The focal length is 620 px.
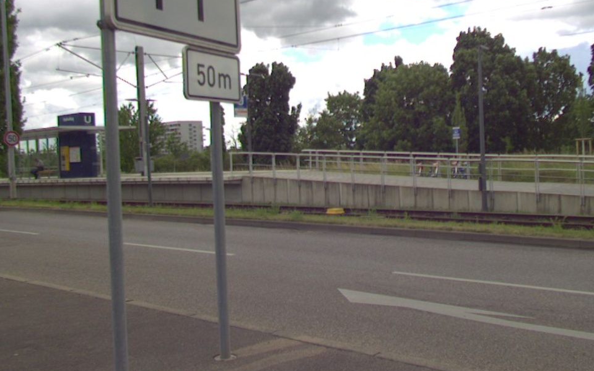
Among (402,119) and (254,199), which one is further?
(402,119)

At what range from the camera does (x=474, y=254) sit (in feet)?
30.6

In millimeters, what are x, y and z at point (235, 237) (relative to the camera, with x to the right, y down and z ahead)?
(-1199, 998, 12437)

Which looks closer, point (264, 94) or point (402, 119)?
point (402, 119)

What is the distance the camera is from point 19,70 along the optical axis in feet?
90.2

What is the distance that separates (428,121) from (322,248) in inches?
1360

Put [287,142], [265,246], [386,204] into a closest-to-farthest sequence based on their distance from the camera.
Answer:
[265,246], [386,204], [287,142]

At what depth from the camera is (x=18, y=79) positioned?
2750 cm

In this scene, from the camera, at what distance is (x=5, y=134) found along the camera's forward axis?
2436 centimetres

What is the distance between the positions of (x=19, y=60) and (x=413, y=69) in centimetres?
2634

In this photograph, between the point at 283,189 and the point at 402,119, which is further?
the point at 402,119

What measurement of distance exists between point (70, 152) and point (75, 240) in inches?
953

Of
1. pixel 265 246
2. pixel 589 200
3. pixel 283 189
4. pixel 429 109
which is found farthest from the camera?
pixel 429 109

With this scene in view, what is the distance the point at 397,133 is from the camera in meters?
42.6

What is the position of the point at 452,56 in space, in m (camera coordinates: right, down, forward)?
(10.89, -8.78, 42.34)

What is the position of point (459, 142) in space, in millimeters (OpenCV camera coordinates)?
(10264, -2644, 38371)

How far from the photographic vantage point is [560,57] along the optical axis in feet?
154

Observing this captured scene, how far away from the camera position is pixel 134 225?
16019 millimetres

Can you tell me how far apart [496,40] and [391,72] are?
8.30 metres

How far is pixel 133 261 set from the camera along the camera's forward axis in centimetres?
996

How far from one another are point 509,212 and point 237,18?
14361 millimetres

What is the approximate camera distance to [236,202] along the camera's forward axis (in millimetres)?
24626

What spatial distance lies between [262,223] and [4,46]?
1791 centimetres
